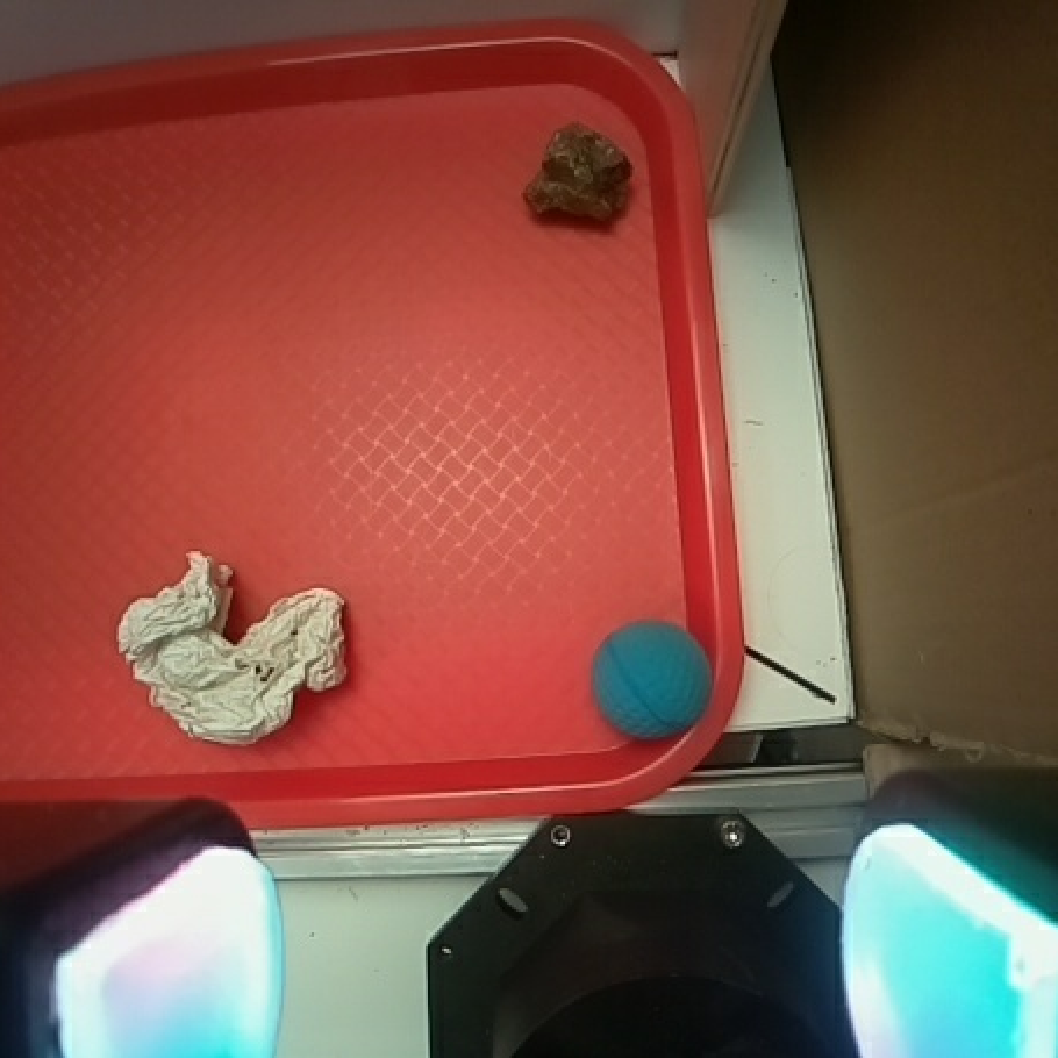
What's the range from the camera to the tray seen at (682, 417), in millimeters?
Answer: 291
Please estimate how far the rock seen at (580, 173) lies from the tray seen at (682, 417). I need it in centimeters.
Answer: 10.2
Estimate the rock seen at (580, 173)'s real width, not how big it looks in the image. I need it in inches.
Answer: 1.5
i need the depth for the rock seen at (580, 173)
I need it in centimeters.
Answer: 29.0
